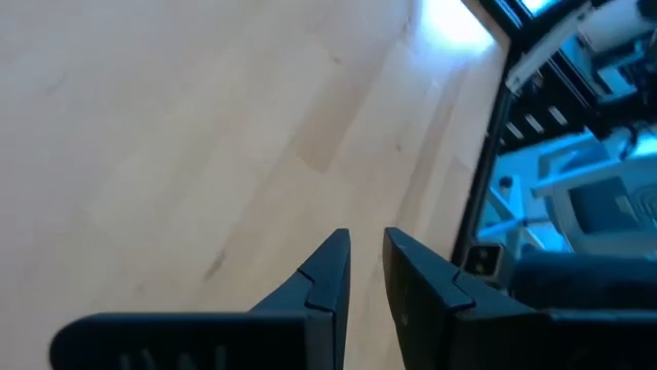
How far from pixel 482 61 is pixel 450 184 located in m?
0.235

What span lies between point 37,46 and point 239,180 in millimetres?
168

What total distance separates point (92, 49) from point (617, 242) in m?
1.401

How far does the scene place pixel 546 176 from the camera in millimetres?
1234

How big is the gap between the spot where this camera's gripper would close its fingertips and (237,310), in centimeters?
19.4

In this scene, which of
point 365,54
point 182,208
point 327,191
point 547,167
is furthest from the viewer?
point 547,167

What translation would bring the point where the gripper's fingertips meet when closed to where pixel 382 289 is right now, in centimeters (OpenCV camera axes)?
(4.2, 8.4, 23.0)

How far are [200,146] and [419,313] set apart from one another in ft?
0.825

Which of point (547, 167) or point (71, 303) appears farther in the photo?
point (547, 167)

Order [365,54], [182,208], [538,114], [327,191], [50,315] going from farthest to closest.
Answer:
[538,114] > [365,54] > [327,191] > [182,208] > [50,315]

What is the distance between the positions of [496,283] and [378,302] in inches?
5.00

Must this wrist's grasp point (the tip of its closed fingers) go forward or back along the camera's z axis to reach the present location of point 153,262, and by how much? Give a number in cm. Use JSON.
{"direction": "forward", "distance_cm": 13.3}

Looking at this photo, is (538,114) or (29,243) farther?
(538,114)

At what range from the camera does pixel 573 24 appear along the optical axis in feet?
1.640

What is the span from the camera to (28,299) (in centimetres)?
20.5

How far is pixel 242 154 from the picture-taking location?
0.962 feet

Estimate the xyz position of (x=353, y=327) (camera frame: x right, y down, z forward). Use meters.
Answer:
(0.021, 0.132, 0.314)

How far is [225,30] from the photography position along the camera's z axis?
1.014 ft

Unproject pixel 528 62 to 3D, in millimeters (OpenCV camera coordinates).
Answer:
(315, -202, 527)

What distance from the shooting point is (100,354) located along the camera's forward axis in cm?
3.6

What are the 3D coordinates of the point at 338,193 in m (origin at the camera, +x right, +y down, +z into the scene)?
(0.007, 0.005, 0.335)

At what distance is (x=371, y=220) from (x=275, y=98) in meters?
0.157

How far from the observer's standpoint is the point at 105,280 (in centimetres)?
22.6

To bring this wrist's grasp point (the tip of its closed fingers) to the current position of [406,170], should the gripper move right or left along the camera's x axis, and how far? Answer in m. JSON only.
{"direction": "right", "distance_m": 0.077}

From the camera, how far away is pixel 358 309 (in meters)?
0.321

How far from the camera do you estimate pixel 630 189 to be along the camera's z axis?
1029mm

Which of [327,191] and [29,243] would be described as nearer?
[29,243]
